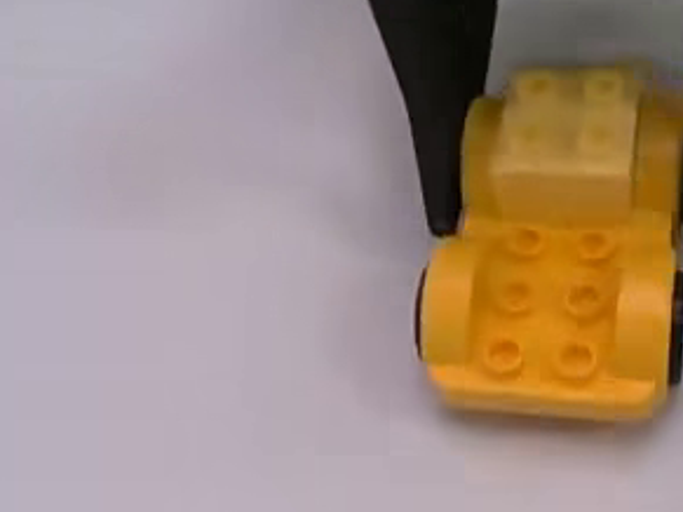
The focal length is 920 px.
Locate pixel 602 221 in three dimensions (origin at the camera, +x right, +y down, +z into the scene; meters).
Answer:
(0.060, -0.008, 0.208)

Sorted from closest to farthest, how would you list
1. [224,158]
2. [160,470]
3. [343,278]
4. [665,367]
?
[665,367] → [160,470] → [343,278] → [224,158]

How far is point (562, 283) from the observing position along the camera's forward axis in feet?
0.68

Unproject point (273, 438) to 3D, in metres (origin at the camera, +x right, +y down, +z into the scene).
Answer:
(-0.017, 0.046, 0.232)

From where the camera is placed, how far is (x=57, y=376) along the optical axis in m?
0.26

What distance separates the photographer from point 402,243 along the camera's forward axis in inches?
10.20

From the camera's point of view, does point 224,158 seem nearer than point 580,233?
No

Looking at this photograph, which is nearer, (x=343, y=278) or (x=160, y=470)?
(x=160, y=470)

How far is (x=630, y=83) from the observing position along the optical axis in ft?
0.71

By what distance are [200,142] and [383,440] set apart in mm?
126

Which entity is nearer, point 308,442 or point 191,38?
point 308,442

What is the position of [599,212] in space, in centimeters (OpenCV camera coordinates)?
(5.9, -1.0, 20.7)

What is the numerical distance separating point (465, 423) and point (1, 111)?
20.8 centimetres

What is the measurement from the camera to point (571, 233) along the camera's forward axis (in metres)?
0.21

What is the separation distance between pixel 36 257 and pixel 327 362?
104 mm

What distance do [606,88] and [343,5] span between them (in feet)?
0.44

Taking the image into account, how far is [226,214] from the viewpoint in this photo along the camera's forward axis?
11.13 inches

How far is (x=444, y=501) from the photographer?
20.9cm

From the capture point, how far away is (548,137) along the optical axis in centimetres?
21.3

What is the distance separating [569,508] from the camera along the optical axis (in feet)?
0.65

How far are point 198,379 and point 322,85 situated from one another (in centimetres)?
10.9

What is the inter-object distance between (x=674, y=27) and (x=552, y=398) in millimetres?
147

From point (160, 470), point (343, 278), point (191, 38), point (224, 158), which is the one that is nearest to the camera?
point (160, 470)
